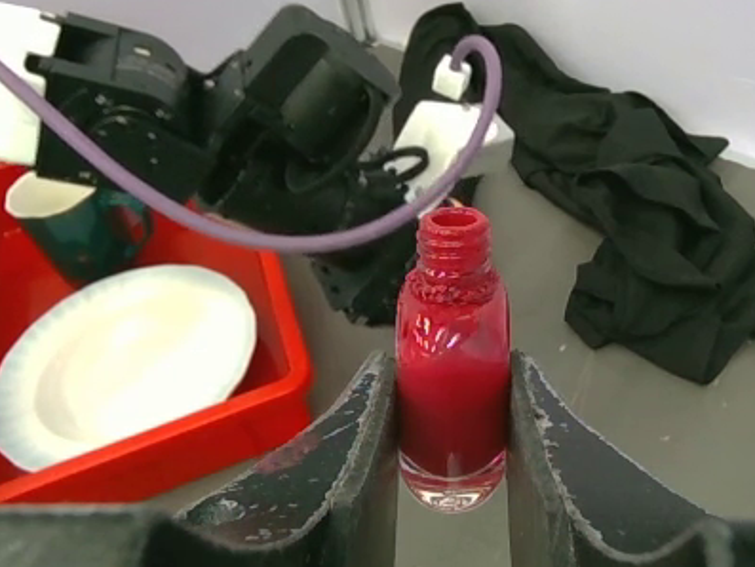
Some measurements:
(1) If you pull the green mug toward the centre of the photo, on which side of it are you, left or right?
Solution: right
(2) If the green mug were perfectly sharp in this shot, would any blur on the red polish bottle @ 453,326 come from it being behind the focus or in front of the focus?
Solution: in front of the focus
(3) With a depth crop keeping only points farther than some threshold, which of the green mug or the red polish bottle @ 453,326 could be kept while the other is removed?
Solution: the green mug
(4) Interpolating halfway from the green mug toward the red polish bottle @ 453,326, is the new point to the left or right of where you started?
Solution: right
